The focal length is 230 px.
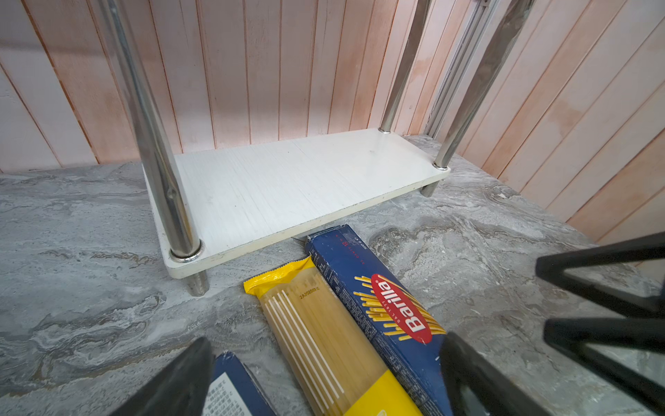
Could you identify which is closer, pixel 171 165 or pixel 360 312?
pixel 171 165

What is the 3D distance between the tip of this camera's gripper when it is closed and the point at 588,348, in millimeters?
141

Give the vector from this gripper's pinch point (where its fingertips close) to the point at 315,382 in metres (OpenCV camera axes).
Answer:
(-0.008, 0.088, 0.112)

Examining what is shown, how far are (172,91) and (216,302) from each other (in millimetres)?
377

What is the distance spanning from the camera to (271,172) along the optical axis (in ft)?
1.16

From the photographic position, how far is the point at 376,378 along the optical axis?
0.704ft

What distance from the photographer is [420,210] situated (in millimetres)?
464

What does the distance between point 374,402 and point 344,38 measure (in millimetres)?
610

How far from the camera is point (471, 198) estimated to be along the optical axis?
53.2 cm

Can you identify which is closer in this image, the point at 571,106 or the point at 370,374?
the point at 370,374

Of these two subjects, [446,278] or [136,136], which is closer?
[136,136]

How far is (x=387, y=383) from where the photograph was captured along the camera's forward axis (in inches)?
8.32

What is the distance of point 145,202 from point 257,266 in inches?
8.20

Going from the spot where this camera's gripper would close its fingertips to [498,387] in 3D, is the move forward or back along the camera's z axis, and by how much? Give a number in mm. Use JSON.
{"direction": "back", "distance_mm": 28}

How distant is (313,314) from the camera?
0.801ft

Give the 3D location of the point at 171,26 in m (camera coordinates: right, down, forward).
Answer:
(-0.251, -0.285, 0.378)

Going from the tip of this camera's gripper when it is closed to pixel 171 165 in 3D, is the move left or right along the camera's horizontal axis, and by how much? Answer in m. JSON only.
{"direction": "left", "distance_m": 0.114}

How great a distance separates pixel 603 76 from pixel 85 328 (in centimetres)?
94.4

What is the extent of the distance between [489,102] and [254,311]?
80.9cm

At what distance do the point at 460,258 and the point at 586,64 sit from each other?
1.732 feet

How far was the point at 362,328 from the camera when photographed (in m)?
0.26

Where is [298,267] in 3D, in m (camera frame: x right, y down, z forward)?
(-0.036, 0.064, 0.298)

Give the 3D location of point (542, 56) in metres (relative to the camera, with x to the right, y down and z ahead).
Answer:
(0.528, -0.359, 0.567)

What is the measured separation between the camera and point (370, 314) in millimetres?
252

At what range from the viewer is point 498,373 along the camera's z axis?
0.07m

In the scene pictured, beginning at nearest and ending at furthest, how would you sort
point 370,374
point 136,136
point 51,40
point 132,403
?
1. point 132,403
2. point 136,136
3. point 370,374
4. point 51,40

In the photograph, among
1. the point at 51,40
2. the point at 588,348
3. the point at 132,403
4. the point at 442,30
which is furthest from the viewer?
the point at 442,30
